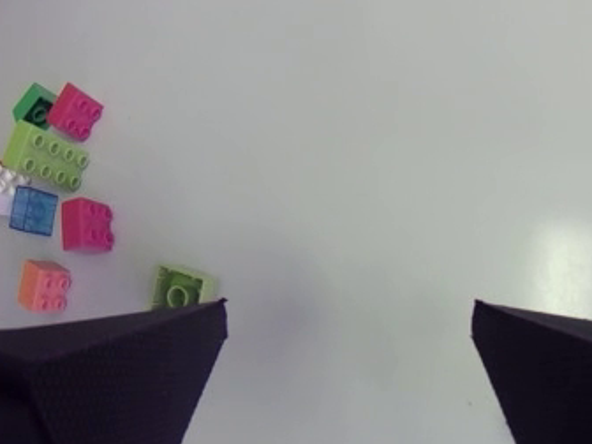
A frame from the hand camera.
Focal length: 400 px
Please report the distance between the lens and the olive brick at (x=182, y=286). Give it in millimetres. Around 215 mm.
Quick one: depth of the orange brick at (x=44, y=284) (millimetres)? Around 229 mm.
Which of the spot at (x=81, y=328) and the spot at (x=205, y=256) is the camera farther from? The spot at (x=205, y=256).
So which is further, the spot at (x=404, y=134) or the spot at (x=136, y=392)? The spot at (x=404, y=134).
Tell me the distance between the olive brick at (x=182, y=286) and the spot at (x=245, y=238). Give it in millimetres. Around 46 mm.
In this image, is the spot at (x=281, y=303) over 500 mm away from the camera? No.
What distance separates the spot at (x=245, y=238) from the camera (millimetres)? Around 233 mm.
